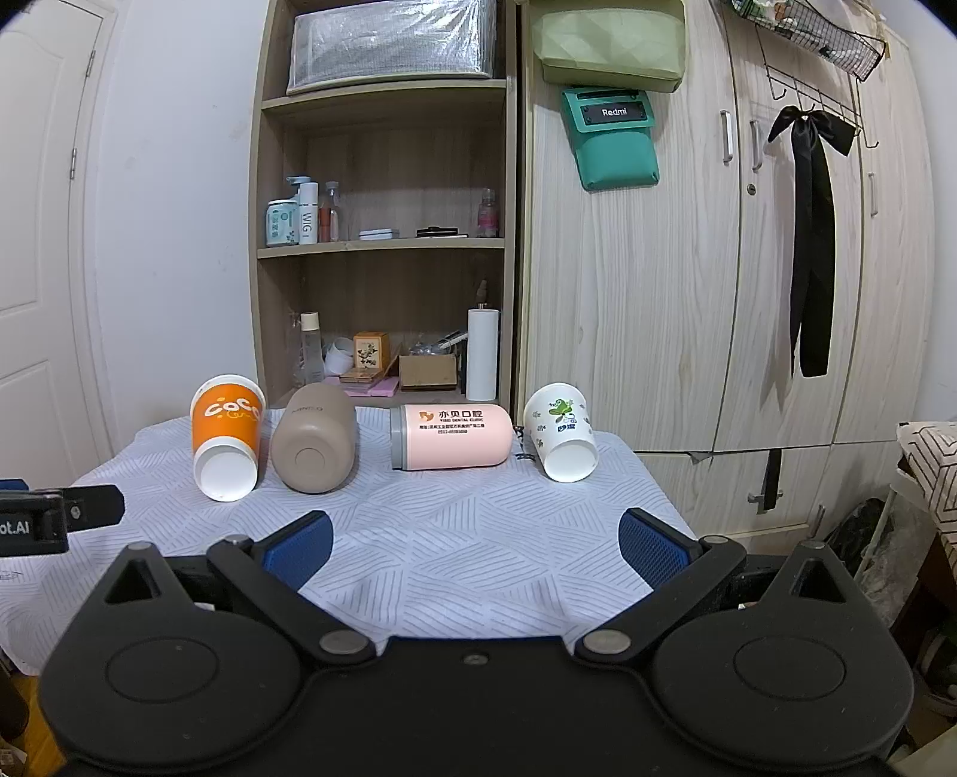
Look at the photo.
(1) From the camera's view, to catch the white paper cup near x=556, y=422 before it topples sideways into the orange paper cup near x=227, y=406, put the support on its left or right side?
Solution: left
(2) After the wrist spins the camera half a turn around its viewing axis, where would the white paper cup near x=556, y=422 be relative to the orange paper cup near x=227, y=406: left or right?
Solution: left
